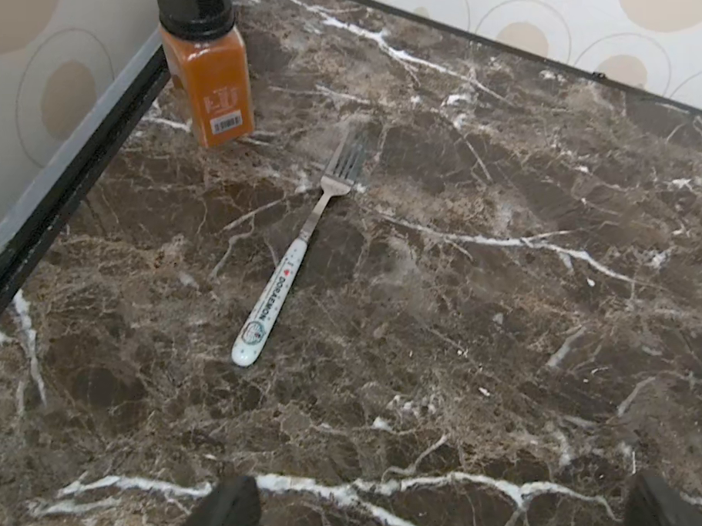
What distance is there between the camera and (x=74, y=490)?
30.5 cm

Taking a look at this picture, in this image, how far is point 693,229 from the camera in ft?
1.32

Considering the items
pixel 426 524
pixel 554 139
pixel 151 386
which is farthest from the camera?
pixel 554 139

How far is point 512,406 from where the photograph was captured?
33.1 centimetres

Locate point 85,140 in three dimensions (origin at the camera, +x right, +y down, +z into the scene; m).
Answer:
(-0.211, -0.096, 0.462)

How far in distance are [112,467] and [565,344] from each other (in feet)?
0.92

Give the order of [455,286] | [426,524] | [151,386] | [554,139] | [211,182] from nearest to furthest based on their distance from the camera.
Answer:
[426,524] < [151,386] < [455,286] < [211,182] < [554,139]

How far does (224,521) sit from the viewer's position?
0.292 feet

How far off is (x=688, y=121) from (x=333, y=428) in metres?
0.43

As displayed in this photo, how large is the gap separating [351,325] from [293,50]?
0.25m

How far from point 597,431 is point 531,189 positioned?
18.1 cm

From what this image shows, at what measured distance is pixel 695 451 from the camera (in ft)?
1.05

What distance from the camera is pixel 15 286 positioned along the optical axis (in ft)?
1.20

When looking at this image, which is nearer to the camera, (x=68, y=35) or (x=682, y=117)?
(x=68, y=35)

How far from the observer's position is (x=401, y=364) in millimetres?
340

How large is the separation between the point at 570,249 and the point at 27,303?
0.36 meters

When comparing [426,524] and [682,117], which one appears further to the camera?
[682,117]

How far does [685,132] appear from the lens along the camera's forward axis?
453 mm

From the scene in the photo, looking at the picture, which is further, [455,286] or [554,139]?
[554,139]

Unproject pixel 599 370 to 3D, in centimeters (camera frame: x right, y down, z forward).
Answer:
(17.4, 7.0, 34.4)

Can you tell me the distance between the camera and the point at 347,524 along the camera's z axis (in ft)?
0.99

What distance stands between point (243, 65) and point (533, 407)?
0.28 meters

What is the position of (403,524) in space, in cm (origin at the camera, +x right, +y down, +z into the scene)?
(3.2, 13.4, 30.0)
